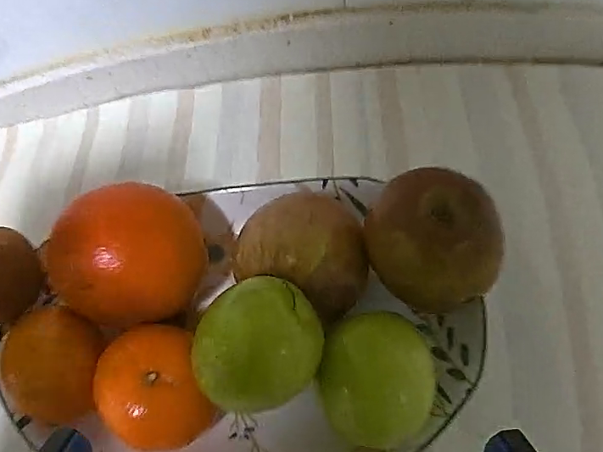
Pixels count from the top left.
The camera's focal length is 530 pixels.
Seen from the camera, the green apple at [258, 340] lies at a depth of 0.203 meters.
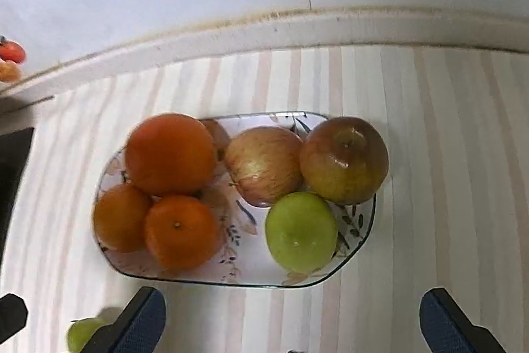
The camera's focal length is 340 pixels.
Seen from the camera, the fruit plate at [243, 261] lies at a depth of 0.286 meters.
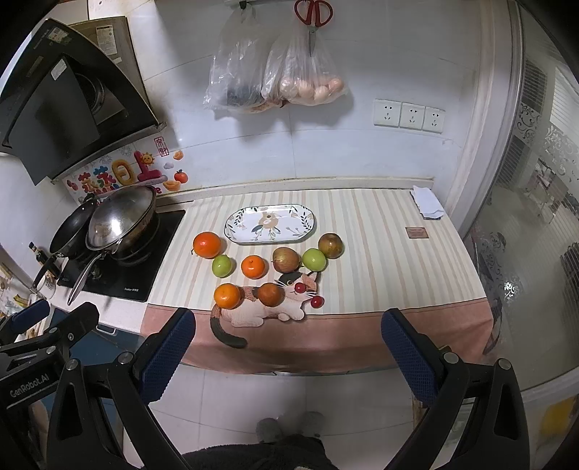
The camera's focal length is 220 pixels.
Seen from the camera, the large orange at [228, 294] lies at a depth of 0.502 meters.
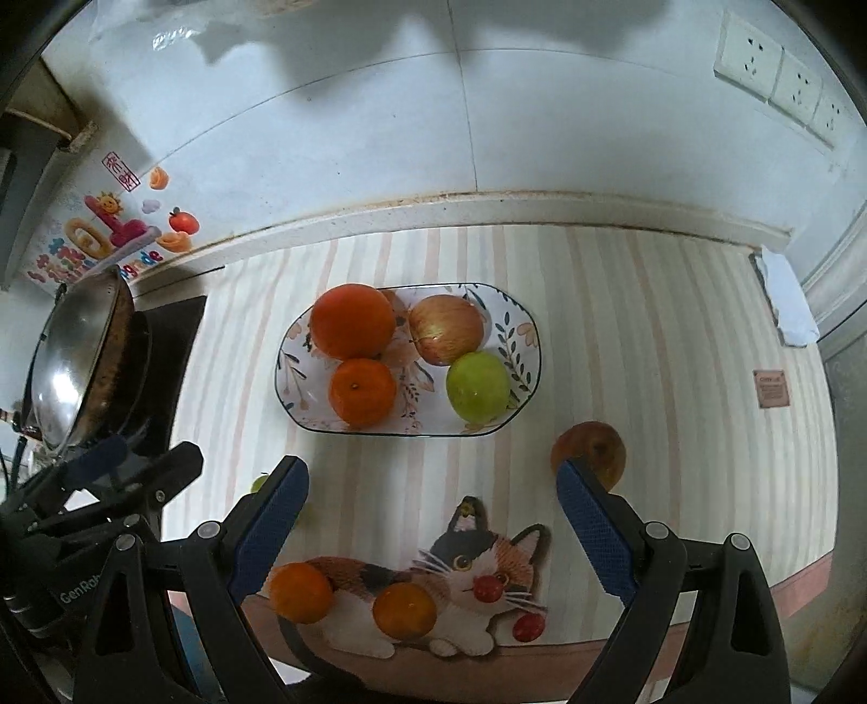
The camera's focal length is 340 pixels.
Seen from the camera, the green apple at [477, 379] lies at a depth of 0.269 meters.
